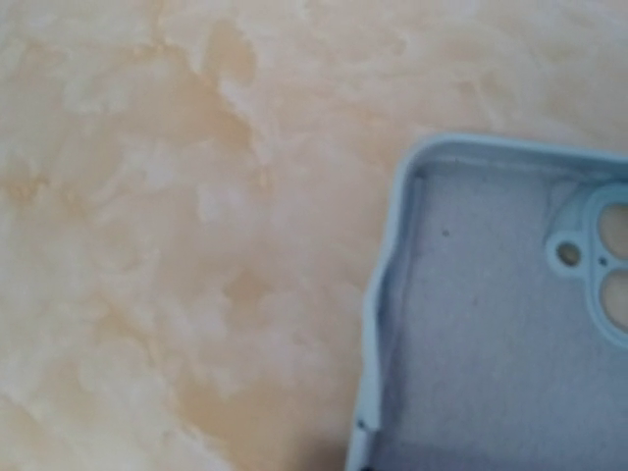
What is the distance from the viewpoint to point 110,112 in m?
0.140

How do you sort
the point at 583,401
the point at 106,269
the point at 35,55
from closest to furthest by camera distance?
the point at 583,401 → the point at 106,269 → the point at 35,55

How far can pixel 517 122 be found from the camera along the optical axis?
0.126m

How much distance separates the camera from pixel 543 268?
4.31 inches

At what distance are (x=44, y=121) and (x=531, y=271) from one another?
144 millimetres

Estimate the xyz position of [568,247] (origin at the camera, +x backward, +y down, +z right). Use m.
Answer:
(-0.112, 0.003, 0.062)

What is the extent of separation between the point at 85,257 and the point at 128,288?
0.016 meters

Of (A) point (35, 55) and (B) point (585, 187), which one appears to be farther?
(A) point (35, 55)

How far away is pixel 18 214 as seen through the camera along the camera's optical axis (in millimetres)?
131

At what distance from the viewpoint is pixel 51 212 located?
130mm

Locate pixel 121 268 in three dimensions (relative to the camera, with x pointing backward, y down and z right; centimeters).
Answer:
(-12.2, 0.8, -4.8)

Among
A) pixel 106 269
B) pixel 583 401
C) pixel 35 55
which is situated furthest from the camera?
pixel 35 55

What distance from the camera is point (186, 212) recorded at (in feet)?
0.413

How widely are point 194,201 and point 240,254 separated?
0.020 metres

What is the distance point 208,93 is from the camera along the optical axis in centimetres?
13.9

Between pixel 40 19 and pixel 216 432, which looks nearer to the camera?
pixel 216 432

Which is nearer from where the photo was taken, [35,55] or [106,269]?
[106,269]

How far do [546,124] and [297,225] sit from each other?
0.235 ft

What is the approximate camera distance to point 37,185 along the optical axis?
0.134 meters

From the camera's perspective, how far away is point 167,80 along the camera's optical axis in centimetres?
14.2

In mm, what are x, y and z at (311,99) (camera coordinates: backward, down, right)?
(-134, -37, 1)

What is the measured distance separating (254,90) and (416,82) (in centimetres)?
4.5
